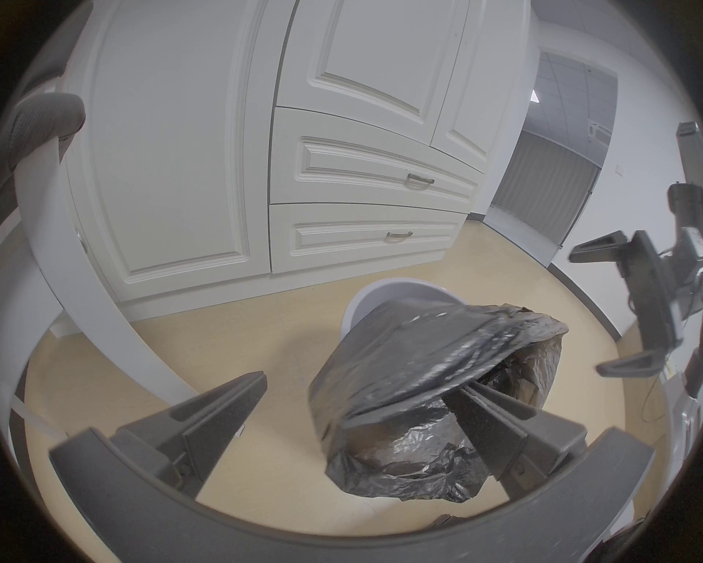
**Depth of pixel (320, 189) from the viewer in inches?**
The camera is 15.1in from pixel (320, 189).

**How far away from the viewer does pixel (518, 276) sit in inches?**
The depth is 41.0in.

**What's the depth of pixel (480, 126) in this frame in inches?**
17.2in.

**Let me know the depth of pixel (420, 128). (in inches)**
Roughly 14.8in.

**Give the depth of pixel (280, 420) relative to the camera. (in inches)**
Its depth is about 11.4in.

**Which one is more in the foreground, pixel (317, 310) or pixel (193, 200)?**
pixel (193, 200)

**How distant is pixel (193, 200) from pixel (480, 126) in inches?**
Estimated: 32.3in.

